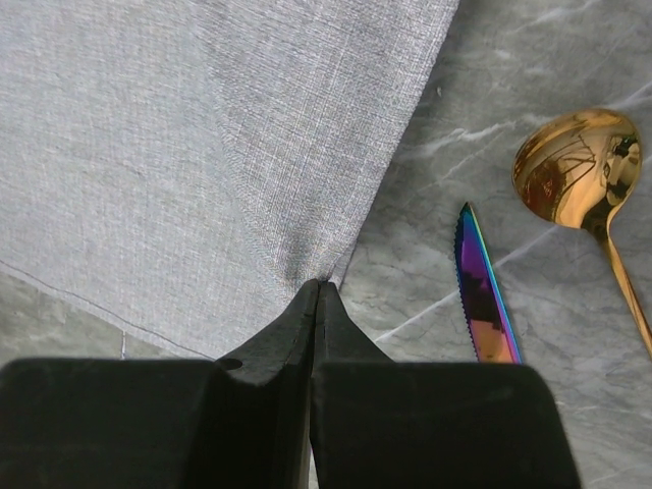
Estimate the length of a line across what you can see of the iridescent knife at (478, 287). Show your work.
True size ≈ 1.6 cm
Edges: (461, 293), (495, 282)
Apparent size = √((495 - 461)² + (293 - 282)²) = 36 px
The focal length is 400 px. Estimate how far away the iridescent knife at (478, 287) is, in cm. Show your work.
Depth = focal length × true size / apparent size = 400 × 1.6 / 36 = 17.8 cm
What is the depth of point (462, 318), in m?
0.20
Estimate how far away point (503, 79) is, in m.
0.14
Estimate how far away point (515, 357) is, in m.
0.19
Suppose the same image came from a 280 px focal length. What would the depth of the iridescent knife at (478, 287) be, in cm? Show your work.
Depth = focal length × true size / apparent size = 280 × 1.6 / 36 = 12.4 cm
